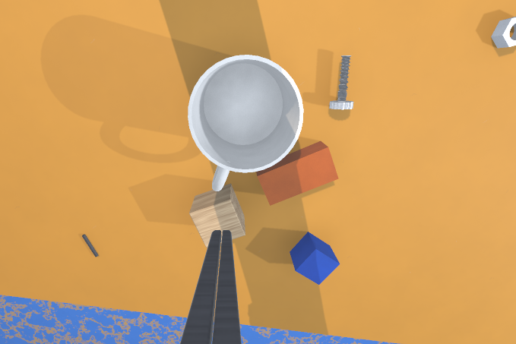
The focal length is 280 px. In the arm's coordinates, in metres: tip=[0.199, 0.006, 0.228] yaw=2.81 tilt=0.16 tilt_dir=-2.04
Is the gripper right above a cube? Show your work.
Cube: at (217, 213)
Where the gripper would land: (230, 136)
Offset right in the image ≈ -0.017 m
Offset up in the image ≈ -0.074 m
Image right, in the arm's axes = (cos(yaw), sin(yaw)) = (cos(2.81), sin(2.81)) = (-0.946, 0.326)
Image up, in the arm's axes = (-sin(yaw), cos(yaw)) = (-0.326, -0.946)
Move = offset right * image right + offset up * image up = -0.017 * (-0.946, 0.326) + (-0.074) * (-0.326, -0.946) = (0.040, 0.064) m
Target = tip + move = (0.199, 0.006) + (0.040, 0.064) = (0.239, 0.070) m
Distance to move = sqrt(0.040^2 + 0.064^2) = 0.075 m
Lined up (within 0.02 m)? 0.075 >= 0.02, so no
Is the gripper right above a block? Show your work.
Block: at (298, 173)
Where the gripper would land: (230, 136)
Offset right in the image ≈ 0.073 m
Offset up in the image ≈ -0.037 m
Image right, in the arm's axes = (cos(yaw), sin(yaw)) = (cos(2.81), sin(2.81)) = (-0.946, 0.326)
Image up, in the arm's axes = (-sin(yaw), cos(yaw)) = (-0.326, -0.946)
Move = offset right * image right + offset up * image up = 0.073 * (-0.946, 0.326) + (-0.037) * (-0.326, -0.946) = (-0.057, 0.059) m
Target = tip + move = (0.199, 0.006) + (-0.057, 0.059) = (0.142, 0.065) m
Distance to move = sqrt((-0.057)^2 + 0.059^2) = 0.082 m
Lined up (within 0.02 m)? 0.082 >= 0.02, so no
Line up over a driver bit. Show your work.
Driver bit: at (90, 245)
Where the gripper would land: (230, 136)
Offset right in the image ≈ -0.190 m
Offset up in the image ≈ -0.140 m
Image right, in the arm's axes = (cos(yaw), sin(yaw)) = (cos(2.81), sin(2.81)) = (-0.946, 0.326)
Image up, in the arm's axes = (-sin(yaw), cos(yaw)) = (-0.326, -0.946)
Move = offset right * image right + offset up * image up = -0.190 * (-0.946, 0.326) + (-0.140) * (-0.326, -0.946) = (0.225, 0.071) m
Target = tip + move = (0.199, 0.006) + (0.225, 0.071) = (0.424, 0.077) m
Distance to move = sqrt(0.225^2 + 0.071^2) = 0.236 m
Lined up before moving (within 0.02 m)? 0.236 >= 0.02, so no
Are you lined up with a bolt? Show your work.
Bolt: at (343, 88)
Where the gripper would land: (230, 136)
Offset right in the image ≈ 0.117 m
Offset up in the image ≈ 0.050 m
Image right, in the arm's axes = (cos(yaw), sin(yaw)) = (cos(2.81), sin(2.81)) = (-0.946, 0.326)
Image up, in the arm's axes = (-sin(yaw), cos(yaw)) = (-0.326, -0.946)
Move = offset right * image right + offset up * image up = 0.117 * (-0.946, 0.326) + 0.050 * (-0.326, -0.946) = (-0.127, -0.009) m
Target = tip + move = (0.199, 0.006) + (-0.127, -0.009) = (0.072, -0.003) m
Distance to move = sqrt((-0.127)^2 + (-0.009)^2) = 0.127 m
Lined up (within 0.02 m)? 0.127 >= 0.02, so no
